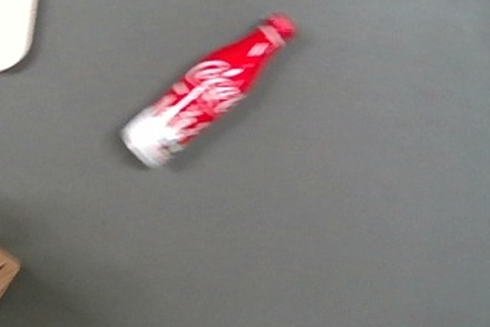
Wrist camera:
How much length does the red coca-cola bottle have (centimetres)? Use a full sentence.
End to end, the red coca-cola bottle spans about 19.5 cm.
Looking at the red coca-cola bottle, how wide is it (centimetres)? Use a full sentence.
The width of the red coca-cola bottle is 5.3 cm.
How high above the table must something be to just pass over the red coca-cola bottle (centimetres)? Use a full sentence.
Measured up from the table, the highest point of the red coca-cola bottle is at 4.6 cm.
